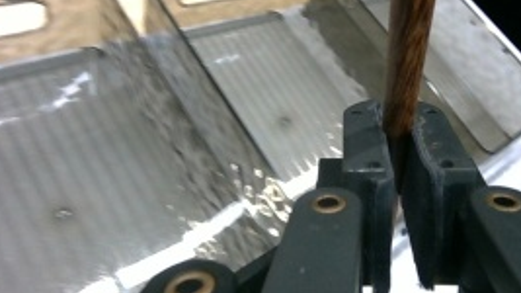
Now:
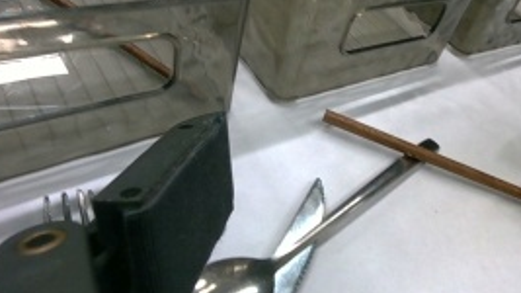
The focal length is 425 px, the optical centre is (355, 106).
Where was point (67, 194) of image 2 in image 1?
out of view
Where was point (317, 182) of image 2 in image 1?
out of view
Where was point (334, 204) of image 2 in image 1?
out of view
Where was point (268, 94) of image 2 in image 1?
hidden
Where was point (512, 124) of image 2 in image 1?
hidden
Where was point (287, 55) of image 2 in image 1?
hidden
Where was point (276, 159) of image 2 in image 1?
out of view
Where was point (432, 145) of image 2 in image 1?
out of view
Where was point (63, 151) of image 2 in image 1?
out of view
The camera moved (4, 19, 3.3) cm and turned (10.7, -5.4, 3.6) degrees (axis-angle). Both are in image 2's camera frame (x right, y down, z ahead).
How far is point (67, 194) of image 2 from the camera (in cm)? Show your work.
Match in image 1: out of view, so can't triangulate
Depth by eye: about 16.9 cm
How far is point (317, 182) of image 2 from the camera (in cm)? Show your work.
Match in image 1: out of view, so can't triangulate
Depth by eye: about 20.6 cm
